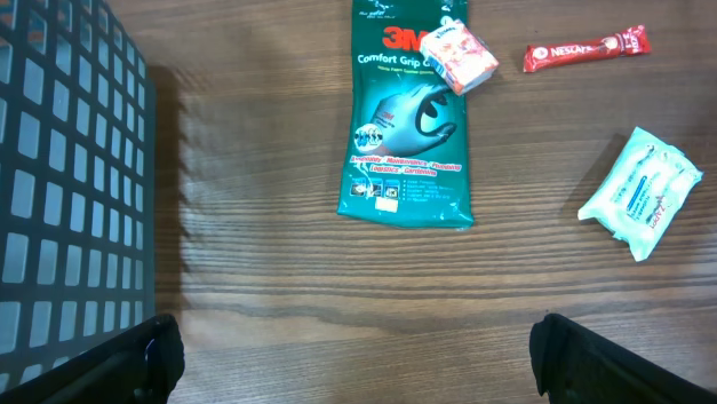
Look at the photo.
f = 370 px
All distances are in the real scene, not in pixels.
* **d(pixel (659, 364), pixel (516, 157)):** 9.6 inches.
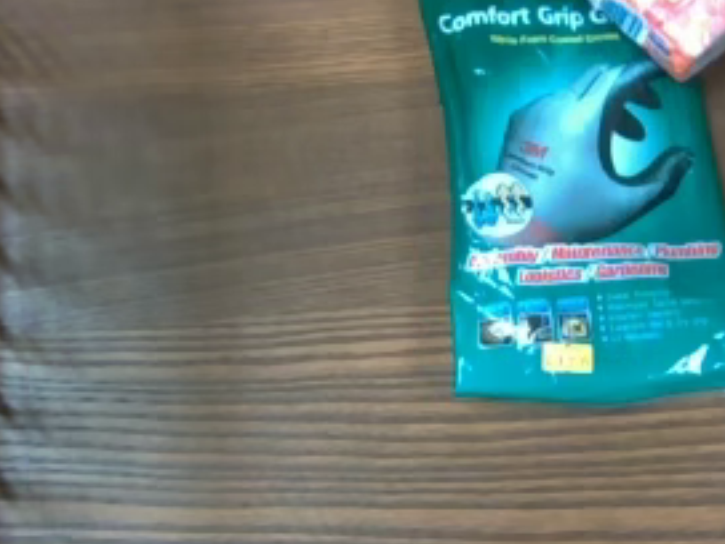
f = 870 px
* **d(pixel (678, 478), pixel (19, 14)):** 15.7 inches.
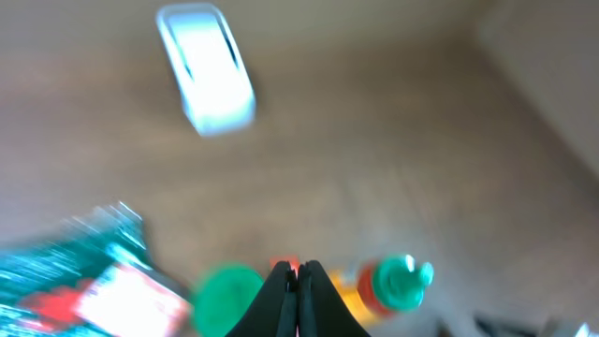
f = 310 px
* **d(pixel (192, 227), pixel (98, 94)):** 8.3 inches.
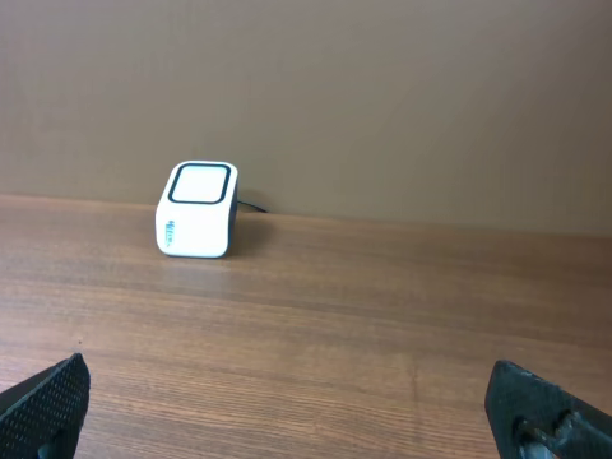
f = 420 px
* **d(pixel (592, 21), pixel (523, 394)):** 22.4 inches.
